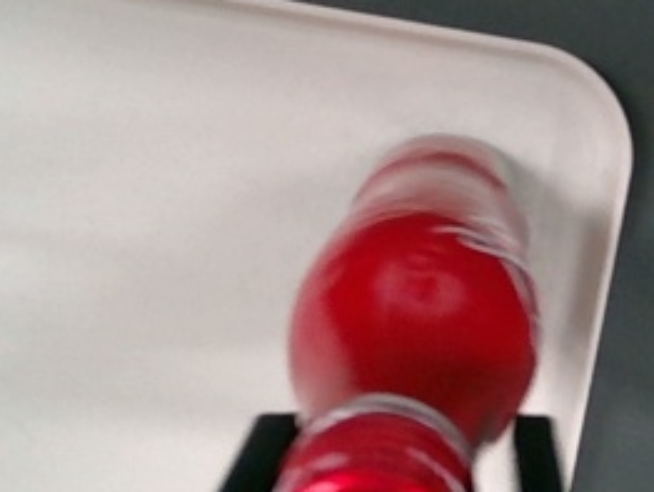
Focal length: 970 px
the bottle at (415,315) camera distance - 17.9 cm
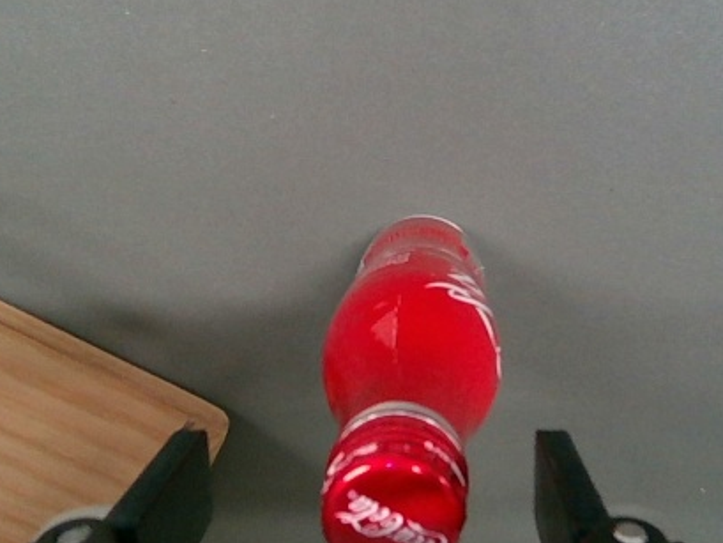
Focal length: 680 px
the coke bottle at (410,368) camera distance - 17.0 cm
